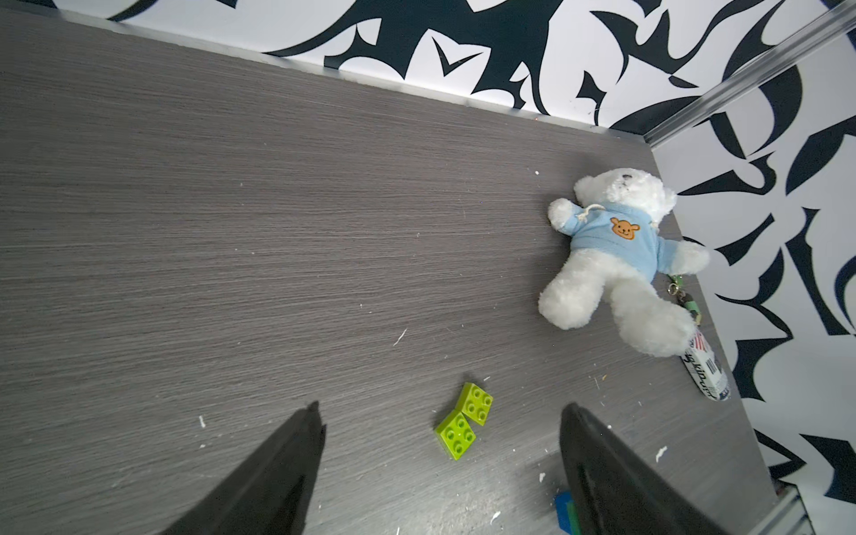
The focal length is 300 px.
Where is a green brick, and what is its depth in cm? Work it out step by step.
Location: (453, 431)
Edge pixels: (442, 421), (468, 447)
Size in pixels = sqrt((468 - 442)^2 + (447 - 421)^2) = 37 px
Actual size ≈ 3.9 cm
Distance from the camera = focal length * actual size / size in pixels = 300 * 3.9 / 37 = 31.6 cm
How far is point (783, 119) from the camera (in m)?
0.56
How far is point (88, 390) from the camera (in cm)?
23.6
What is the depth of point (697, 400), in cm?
53.0
